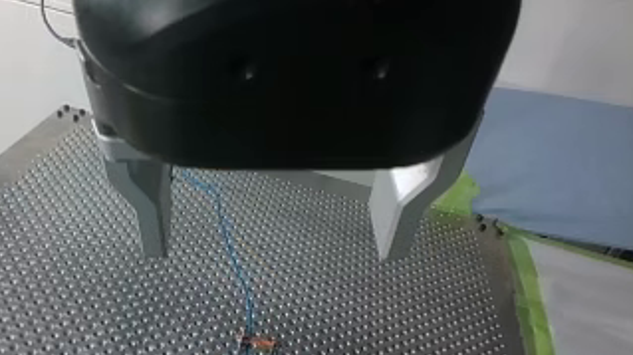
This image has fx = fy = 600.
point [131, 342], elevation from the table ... 0.00 metres
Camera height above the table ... 0.49 metres
